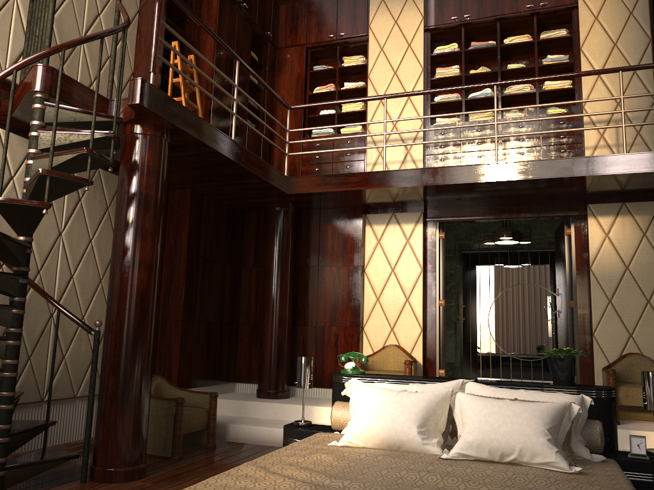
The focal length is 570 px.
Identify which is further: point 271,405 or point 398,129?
point 398,129

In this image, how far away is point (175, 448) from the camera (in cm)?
395

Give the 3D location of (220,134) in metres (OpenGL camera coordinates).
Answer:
(-0.79, 0.82, -4.20)

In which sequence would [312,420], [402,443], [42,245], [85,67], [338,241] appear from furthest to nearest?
[338,241] → [312,420] → [85,67] → [42,245] → [402,443]

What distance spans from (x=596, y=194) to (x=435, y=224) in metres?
1.49

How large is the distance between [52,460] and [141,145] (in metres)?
1.93

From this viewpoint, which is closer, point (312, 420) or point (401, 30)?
point (312, 420)

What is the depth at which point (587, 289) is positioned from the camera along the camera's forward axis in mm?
5158

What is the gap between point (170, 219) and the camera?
5.28 meters

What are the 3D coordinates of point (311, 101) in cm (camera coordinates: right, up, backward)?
(-18, 166, -652)

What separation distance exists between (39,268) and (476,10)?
480 cm

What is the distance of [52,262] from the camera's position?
4019 mm

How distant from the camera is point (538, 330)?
6.90m

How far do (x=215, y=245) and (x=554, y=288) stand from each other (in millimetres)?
4124

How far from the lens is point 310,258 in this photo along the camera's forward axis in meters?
5.88

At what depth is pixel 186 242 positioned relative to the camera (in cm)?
518

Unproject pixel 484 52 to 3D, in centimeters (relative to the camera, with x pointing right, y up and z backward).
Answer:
(165, 202, -595)

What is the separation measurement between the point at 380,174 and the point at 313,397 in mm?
2315

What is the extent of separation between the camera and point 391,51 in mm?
6048

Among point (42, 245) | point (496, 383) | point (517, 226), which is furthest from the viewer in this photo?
point (517, 226)

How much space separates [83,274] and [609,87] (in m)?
4.86

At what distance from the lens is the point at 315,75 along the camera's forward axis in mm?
6593

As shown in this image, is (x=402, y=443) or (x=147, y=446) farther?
(x=147, y=446)
